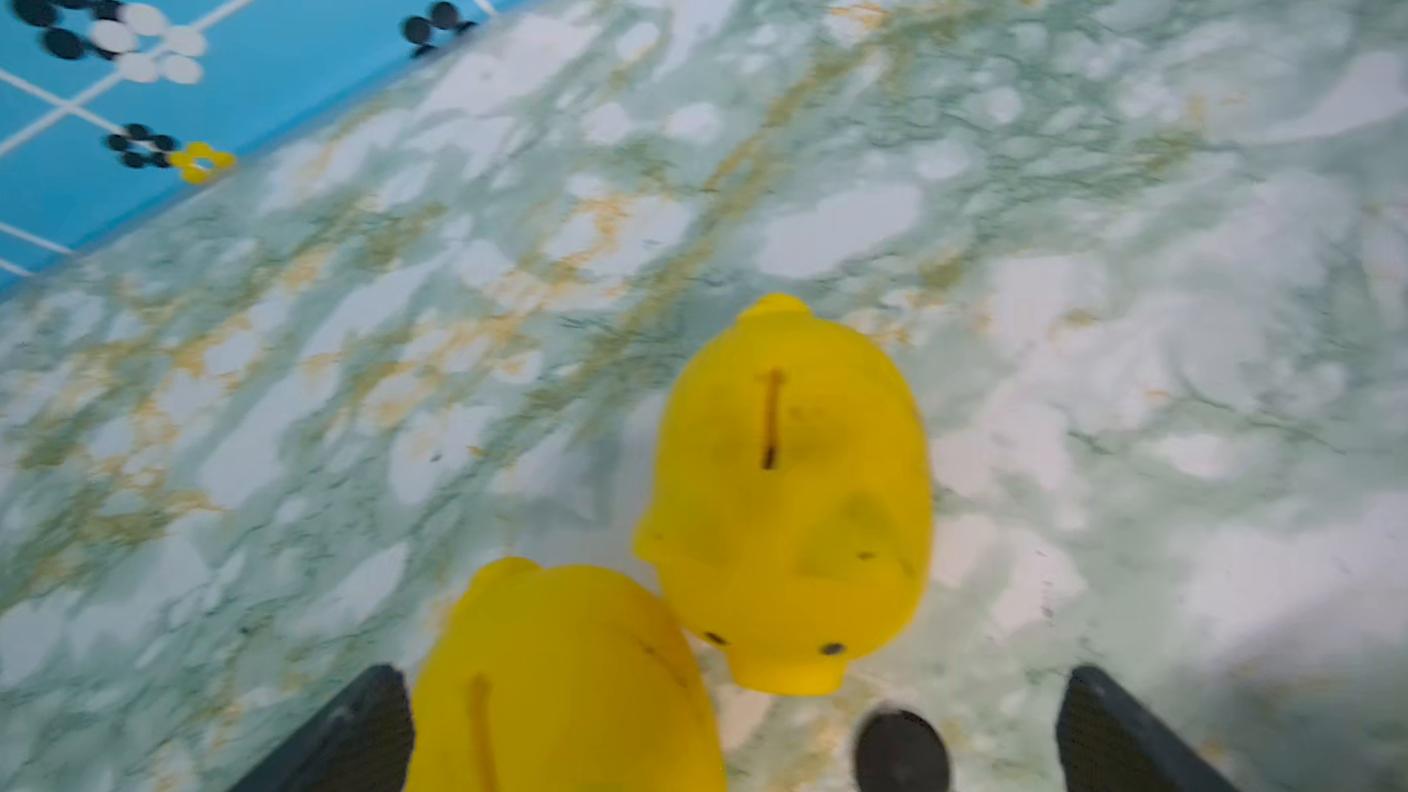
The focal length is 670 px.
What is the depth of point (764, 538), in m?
0.192
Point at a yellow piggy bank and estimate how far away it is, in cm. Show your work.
Location: (783, 538)
Opposite edges: (681, 375), (905, 624)
Size in the image = √((905 − 681)² + (624 − 375)²) = 335 px
True size ≈ 10.0 cm
Depth = focal length × true size ÷ size in the image = 670 × 10.0 ÷ 335 = 20.0 cm
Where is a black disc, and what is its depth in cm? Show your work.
Location: (904, 780)
Opposite edges: (855, 771), (950, 771)
Size in the image = 950 − 855 = 95 px
True size ≈ 3.4 cm
Depth = focal length × true size ÷ size in the image = 670 × 3.4 ÷ 95 = 24.0 cm
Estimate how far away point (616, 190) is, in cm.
37.7
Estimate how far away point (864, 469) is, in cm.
19.9
